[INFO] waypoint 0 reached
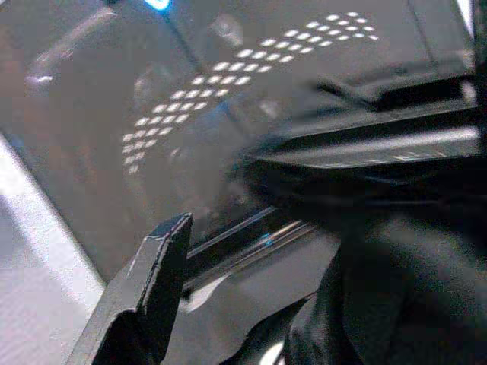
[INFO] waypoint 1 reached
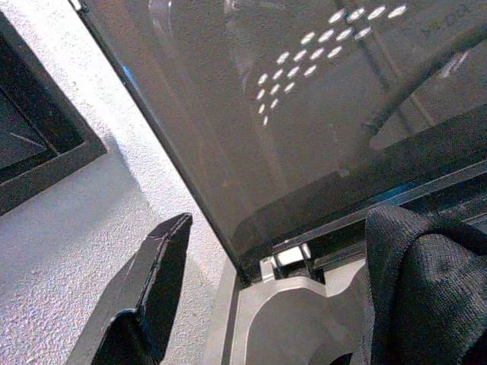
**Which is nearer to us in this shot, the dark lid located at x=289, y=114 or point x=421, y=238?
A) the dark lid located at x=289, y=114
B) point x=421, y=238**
B)

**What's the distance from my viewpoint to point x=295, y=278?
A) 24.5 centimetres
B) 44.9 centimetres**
A)

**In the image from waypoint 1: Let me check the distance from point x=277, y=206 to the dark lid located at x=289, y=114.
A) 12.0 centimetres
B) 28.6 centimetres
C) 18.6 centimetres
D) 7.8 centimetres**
D)

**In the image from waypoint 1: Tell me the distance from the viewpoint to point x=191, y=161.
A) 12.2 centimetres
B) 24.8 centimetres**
B)

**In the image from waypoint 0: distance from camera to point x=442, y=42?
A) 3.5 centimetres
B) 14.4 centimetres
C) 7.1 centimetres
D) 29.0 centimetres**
D)

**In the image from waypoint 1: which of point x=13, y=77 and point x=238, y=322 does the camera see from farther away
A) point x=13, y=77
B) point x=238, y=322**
A)

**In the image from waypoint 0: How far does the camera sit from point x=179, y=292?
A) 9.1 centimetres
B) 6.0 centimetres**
A)

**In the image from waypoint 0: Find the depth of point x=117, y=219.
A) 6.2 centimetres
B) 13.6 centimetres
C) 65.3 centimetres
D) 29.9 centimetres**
D)

